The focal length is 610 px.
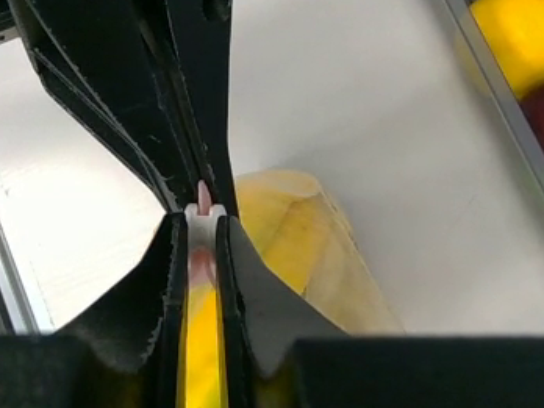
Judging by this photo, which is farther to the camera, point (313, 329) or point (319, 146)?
point (319, 146)

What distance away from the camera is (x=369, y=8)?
47.0 centimetres

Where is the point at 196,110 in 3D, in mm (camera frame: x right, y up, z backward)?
(-19, 23, -148)

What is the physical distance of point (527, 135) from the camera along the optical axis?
38.0 centimetres

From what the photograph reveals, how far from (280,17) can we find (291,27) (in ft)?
0.04

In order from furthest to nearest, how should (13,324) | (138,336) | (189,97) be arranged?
1. (13,324)
2. (189,97)
3. (138,336)

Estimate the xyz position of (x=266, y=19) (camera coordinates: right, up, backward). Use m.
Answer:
(-0.004, 0.143, -0.467)

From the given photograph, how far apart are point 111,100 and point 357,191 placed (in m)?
0.34

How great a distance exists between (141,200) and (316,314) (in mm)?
381

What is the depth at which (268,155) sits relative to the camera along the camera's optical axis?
1.505ft

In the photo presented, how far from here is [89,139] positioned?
0.46m

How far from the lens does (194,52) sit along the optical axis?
0.456 ft

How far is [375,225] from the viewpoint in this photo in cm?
45.6

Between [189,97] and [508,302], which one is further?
[508,302]

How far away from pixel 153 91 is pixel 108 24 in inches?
0.85

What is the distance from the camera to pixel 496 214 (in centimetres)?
45.8

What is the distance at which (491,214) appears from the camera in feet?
1.50
